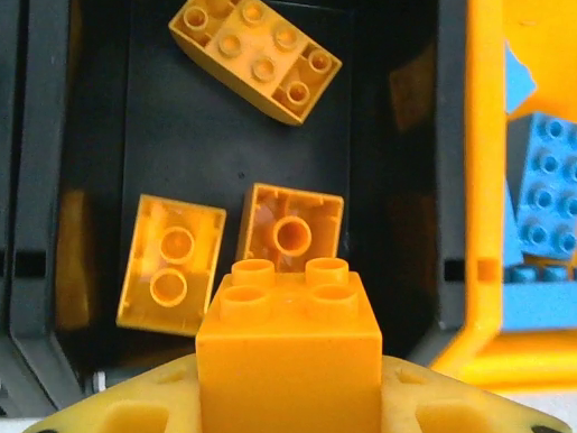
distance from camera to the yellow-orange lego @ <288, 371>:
0.072 meters
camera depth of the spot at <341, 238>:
0.197 meters
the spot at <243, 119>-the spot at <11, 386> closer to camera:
The spot at <11, 386>
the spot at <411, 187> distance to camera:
0.143 meters
